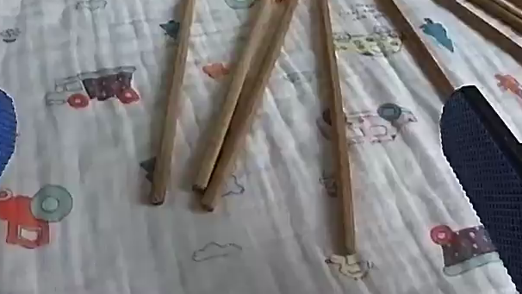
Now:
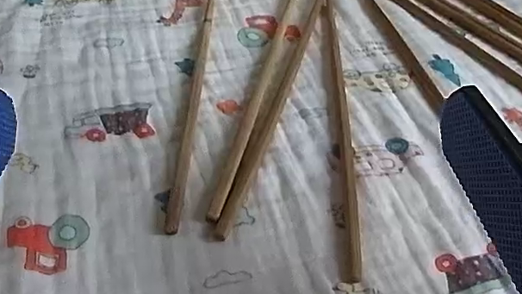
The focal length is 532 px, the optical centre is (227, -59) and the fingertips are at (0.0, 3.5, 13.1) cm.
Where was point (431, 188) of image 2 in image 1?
[425, 157]
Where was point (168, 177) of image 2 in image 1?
[153, 144]
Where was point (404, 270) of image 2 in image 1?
[398, 241]
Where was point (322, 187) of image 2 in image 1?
[313, 154]
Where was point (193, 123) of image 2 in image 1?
[178, 87]
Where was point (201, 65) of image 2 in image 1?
[187, 28]
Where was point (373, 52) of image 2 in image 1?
[363, 14]
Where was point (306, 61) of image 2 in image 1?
[294, 23]
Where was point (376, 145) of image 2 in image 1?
[368, 111]
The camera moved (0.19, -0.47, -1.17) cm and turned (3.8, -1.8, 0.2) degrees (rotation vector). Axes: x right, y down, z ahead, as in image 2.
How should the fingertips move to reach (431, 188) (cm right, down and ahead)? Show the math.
In image 1: (425, 157)
Lens distortion: too large to triangulate
Estimated depth ≈ 25.4 cm
Right of the camera ≈ 11.2 cm
Down from the camera ≈ 13.6 cm
From the fingertips = (right, down, depth) − fingertips = (11.2, 13.6, 25.4) − (0.0, 3.5, 13.1) = (11.2, 10.1, 12.3) cm
Between the fingers? no
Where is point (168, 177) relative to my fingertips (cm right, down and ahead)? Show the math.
In image 1: (153, 144)
Lens distortion: too large to triangulate
Estimated depth ≈ 26.8 cm
Right of the camera ≈ -3.2 cm
Down from the camera ≈ 12.8 cm
From the fingertips = (right, down, depth) − fingertips = (-3.2, 12.8, 26.8) − (0.0, 3.5, 13.1) = (-3.2, 9.3, 13.7) cm
Between the fingers? no
